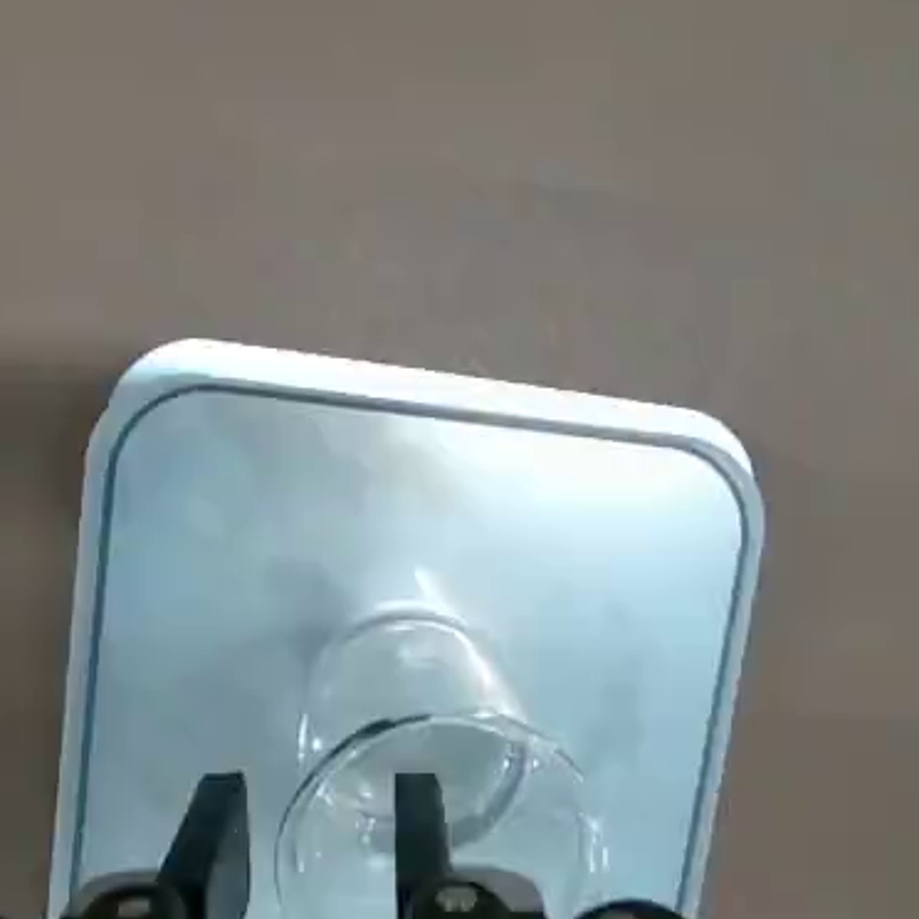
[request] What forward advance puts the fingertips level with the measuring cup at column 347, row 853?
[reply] Still 0.04m.
